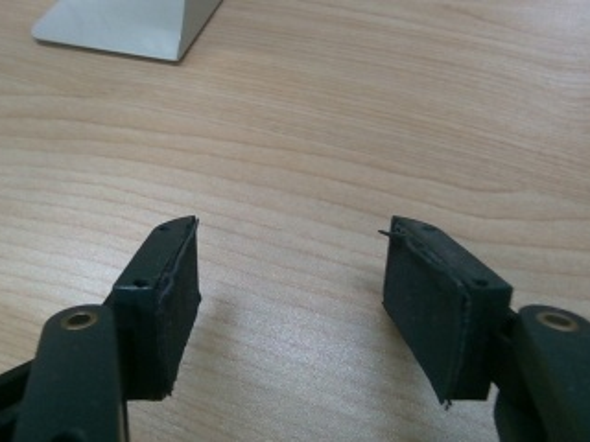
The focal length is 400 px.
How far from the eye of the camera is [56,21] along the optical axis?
18.0 centimetres

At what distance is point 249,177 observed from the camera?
0.141 meters

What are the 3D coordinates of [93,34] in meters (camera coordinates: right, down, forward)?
(-0.093, -0.086, 0.175)

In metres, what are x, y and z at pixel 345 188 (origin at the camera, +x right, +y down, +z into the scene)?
(0.017, -0.011, 0.138)

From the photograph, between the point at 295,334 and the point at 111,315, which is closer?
the point at 111,315

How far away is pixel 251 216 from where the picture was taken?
0.133 meters

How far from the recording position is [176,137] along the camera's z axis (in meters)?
0.150

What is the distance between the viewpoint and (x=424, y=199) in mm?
136

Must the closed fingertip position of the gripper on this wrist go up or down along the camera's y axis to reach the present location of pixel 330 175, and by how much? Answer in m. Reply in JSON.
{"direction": "up", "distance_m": 0.024}

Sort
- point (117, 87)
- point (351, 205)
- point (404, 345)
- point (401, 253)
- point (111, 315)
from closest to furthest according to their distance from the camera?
point (111, 315)
point (401, 253)
point (404, 345)
point (351, 205)
point (117, 87)

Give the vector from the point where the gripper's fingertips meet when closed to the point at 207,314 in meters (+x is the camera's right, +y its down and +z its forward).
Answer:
(-0.024, 0.019, 0.004)

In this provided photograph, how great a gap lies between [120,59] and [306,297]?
0.136 meters

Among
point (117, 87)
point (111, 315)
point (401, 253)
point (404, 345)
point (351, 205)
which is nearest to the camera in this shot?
point (111, 315)

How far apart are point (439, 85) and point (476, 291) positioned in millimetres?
116

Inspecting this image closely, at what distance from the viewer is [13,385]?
0.059 metres

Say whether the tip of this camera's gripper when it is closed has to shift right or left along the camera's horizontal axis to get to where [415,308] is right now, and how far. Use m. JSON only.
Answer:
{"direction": "right", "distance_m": 0.026}

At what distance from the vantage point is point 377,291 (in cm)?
12.0

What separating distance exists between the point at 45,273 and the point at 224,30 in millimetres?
129

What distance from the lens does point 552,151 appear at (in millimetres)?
145

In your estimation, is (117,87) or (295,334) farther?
(117,87)

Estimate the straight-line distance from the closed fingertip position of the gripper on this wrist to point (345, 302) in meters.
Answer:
0.023

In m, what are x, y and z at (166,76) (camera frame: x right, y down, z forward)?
(-0.055, -0.062, 0.166)

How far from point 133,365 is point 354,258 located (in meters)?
0.075

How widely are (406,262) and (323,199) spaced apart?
5.2 centimetres

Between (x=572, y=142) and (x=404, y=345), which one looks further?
(x=572, y=142)

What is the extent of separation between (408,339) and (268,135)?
0.295ft

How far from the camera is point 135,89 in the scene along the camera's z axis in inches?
6.41
